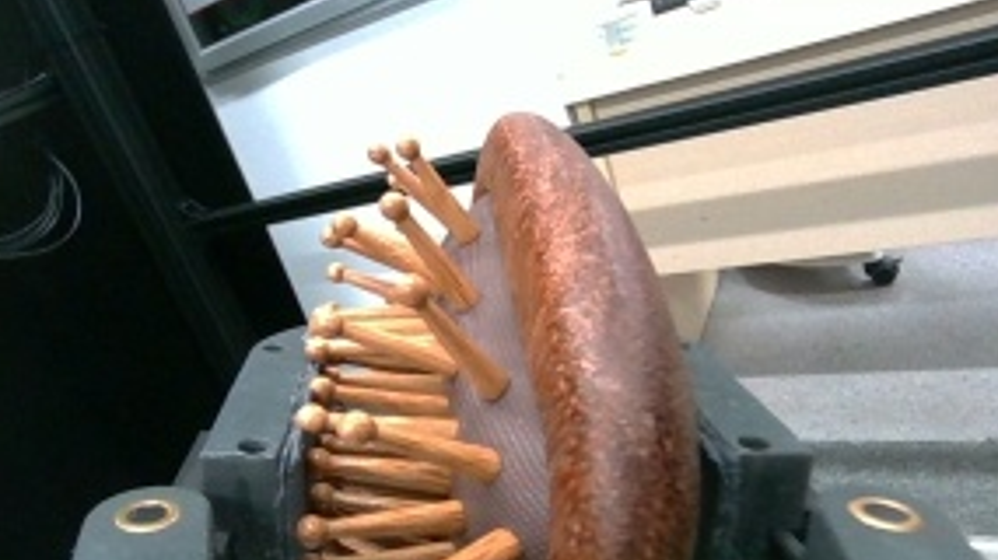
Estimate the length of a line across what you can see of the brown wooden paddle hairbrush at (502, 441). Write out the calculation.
Real size ≈ 4.2 cm
Edge pixels: (298, 425), (696, 458)
Size in pixels = √((696 - 298)² + (458 - 425)²) = 399 px
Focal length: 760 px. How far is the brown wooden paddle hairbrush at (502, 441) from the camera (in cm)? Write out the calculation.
Distance from the camera = focal length · real size / size in pixels = 760 · 4.2 / 399 = 8.0 cm
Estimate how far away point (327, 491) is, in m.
0.087
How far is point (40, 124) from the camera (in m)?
1.372
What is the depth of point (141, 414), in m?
1.553
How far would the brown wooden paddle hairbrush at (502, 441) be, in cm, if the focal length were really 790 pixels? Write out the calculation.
Distance from the camera = focal length · real size / size in pixels = 790 · 4.2 / 399 = 8.3 cm
